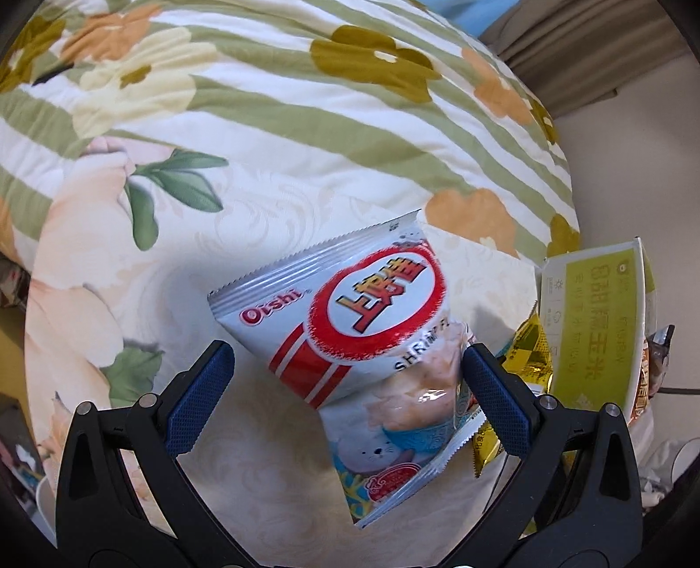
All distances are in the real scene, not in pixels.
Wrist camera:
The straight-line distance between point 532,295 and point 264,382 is 26.3 cm.
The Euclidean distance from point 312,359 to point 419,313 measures 3.9 cm.
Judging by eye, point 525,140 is 59.0 cm from the camera.
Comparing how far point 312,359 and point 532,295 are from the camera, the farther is point 532,295.
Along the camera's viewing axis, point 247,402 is 12.7 cm out.
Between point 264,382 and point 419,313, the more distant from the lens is point 264,382.
